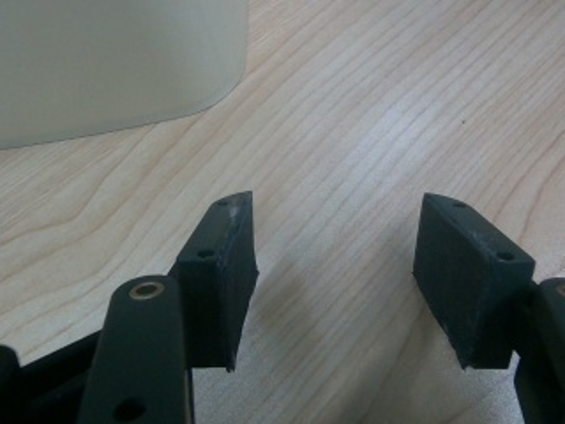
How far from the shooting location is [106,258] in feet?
0.42

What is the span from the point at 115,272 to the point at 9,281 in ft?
0.12

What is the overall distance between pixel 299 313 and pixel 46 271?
0.09 m

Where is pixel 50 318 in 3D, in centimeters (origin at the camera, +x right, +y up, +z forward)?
(-7.2, -3.3, 12.3)

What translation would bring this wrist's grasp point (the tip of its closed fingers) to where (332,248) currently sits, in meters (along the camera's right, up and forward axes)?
(0.000, -0.003, 0.003)

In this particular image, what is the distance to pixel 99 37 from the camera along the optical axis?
121mm

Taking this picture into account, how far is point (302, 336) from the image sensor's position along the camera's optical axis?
0.346 ft

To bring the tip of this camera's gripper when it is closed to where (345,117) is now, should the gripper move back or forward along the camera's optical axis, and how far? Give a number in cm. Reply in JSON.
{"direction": "forward", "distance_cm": 2.5}

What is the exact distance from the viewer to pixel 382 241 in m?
0.11

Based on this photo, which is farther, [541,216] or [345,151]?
[345,151]

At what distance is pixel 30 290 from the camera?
129 millimetres

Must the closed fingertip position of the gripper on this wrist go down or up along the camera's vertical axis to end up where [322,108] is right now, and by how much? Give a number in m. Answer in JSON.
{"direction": "up", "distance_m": 0.046}

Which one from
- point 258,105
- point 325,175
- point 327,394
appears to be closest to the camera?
point 327,394

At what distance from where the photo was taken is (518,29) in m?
0.14

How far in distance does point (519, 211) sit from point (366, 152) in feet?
0.17

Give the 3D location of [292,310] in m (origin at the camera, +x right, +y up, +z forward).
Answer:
(0.003, -0.028, 0.109)

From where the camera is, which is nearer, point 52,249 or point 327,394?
point 327,394

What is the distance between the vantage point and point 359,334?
0.10m

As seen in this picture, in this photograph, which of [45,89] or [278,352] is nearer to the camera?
[278,352]

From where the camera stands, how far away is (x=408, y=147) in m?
0.13

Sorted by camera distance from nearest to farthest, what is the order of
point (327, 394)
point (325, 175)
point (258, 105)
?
point (327, 394), point (325, 175), point (258, 105)

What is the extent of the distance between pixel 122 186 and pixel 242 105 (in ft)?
0.18

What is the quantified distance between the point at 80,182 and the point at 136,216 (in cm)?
3.0

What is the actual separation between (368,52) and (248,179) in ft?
0.23

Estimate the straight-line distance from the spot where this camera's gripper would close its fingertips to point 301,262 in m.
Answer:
0.01

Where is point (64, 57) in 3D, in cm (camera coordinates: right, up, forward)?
(-7.0, 5.0, 12.6)

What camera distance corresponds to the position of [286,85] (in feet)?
0.49
